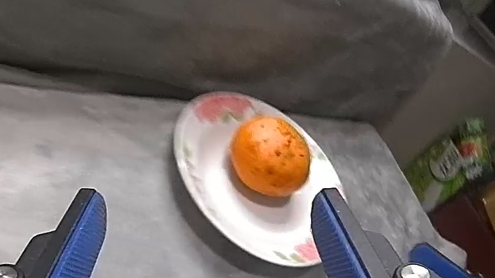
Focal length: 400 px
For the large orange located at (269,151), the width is 0.069 meters.
